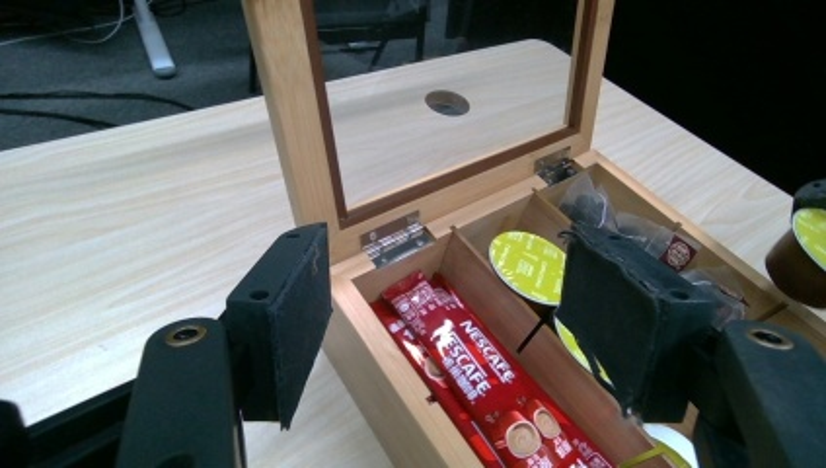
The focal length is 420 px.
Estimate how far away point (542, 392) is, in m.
0.22
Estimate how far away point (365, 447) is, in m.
0.23
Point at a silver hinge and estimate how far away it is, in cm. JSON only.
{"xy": [394, 240], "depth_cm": 22.7}
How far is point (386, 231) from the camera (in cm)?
22.5
